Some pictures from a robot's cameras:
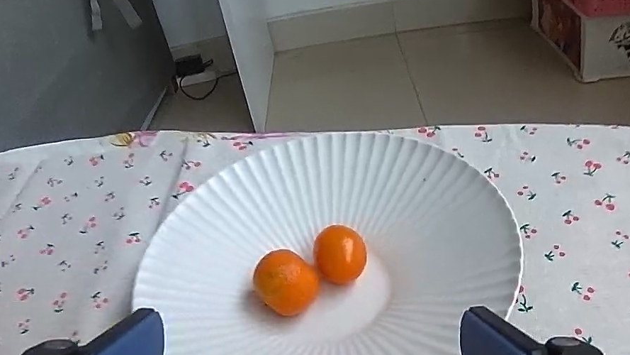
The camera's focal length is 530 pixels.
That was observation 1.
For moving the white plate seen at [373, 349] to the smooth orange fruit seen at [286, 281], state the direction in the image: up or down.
up

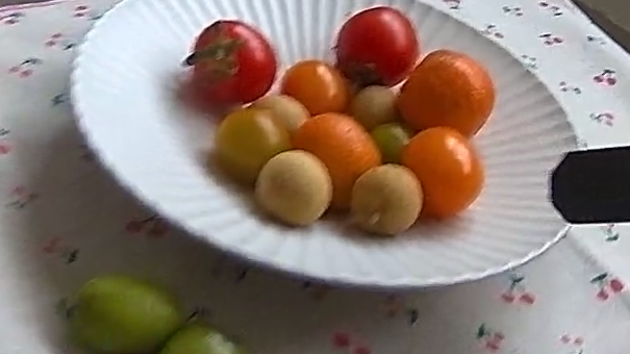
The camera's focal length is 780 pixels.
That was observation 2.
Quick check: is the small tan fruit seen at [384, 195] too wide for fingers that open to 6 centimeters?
nope

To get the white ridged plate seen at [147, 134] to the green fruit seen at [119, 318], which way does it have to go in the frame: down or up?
down

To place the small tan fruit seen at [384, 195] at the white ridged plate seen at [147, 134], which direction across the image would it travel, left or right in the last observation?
left

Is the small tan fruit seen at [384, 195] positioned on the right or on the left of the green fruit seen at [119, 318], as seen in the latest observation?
right

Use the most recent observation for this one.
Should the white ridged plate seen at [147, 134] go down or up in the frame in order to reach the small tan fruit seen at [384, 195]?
down

